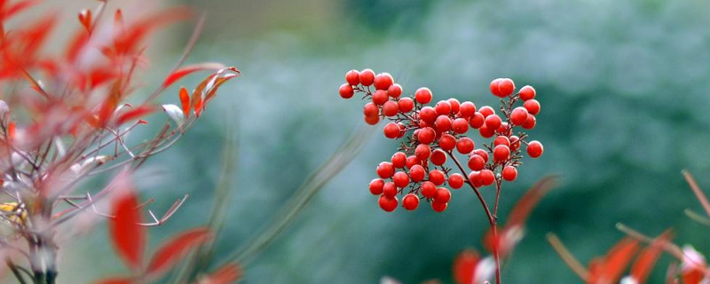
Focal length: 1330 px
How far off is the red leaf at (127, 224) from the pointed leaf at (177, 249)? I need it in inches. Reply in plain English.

I'd say 1.4 inches.

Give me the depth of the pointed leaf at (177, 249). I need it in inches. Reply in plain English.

I'd say 19.5 inches.

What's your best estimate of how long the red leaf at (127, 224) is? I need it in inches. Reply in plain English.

Roughly 1.3 inches at its longest.

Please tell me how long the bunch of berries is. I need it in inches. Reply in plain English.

Roughly 4.2 inches at its longest.

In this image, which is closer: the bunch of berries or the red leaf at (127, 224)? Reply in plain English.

The red leaf is the nearer one.

